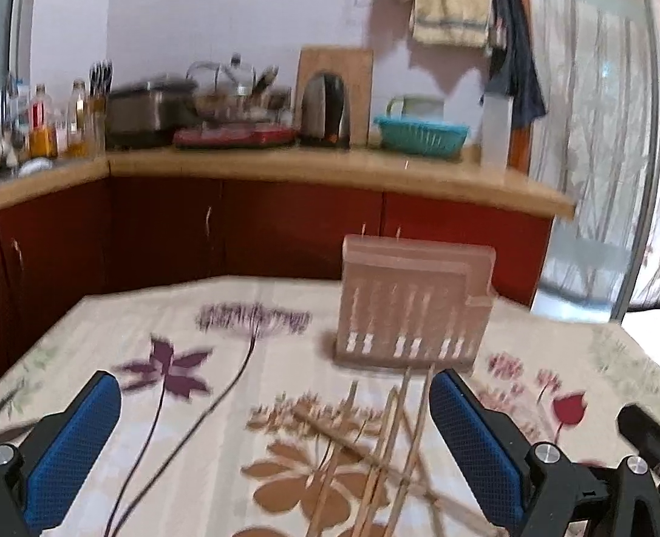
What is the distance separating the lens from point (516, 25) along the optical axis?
0.903 meters

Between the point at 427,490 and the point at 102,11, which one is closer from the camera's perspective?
the point at 427,490

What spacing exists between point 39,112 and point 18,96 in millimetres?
140

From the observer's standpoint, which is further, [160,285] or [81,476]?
[160,285]

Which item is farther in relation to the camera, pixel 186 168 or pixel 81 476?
pixel 186 168

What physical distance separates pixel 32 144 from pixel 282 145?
866 mm

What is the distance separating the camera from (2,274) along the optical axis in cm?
56.2

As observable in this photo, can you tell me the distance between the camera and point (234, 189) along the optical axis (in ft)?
2.685

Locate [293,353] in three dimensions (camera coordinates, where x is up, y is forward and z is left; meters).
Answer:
(-0.109, 0.474, 0.046)

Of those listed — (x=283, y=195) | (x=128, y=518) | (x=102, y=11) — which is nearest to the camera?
(x=128, y=518)

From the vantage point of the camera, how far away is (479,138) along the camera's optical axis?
3.843 feet

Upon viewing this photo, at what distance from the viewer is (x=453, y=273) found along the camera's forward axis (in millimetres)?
388

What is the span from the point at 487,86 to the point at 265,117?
0.726m

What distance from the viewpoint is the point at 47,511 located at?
2.00 inches

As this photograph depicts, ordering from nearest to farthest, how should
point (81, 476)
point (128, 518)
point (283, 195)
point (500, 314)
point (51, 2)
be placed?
point (81, 476) < point (128, 518) < point (500, 314) < point (283, 195) < point (51, 2)

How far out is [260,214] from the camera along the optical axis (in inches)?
32.63

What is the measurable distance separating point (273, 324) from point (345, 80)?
95.1 cm

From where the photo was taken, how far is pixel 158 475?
0.888 feet

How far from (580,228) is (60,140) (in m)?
2.054

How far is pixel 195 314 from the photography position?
21.08 inches

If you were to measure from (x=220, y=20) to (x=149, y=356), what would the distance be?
4.336 ft

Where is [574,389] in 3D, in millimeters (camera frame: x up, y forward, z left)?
(-162, 416, -343)

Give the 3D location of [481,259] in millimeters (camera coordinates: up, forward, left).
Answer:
(12, 440, -190)
